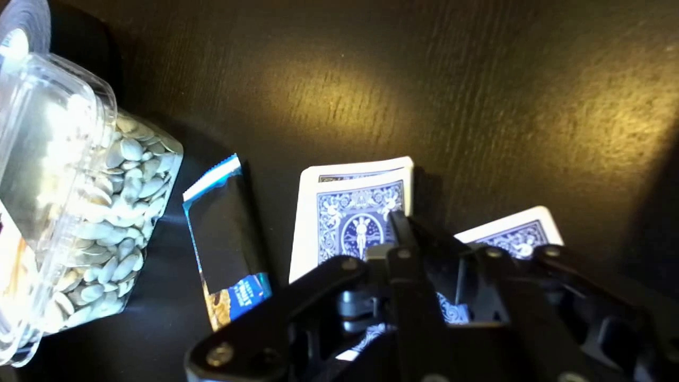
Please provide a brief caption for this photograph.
Robot gripper above items on a dark table

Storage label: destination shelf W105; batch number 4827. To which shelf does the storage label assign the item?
The storage label assigns the item to shelf W105.

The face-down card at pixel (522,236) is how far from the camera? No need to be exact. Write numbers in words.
sixteen centimetres

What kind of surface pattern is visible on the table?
The table has a dark, streaked wood-grain pattern.

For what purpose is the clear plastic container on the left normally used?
It is normally used for storing and displaying food or other small items.

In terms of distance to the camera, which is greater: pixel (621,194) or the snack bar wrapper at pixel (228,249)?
the snack bar wrapper at pixel (228,249)

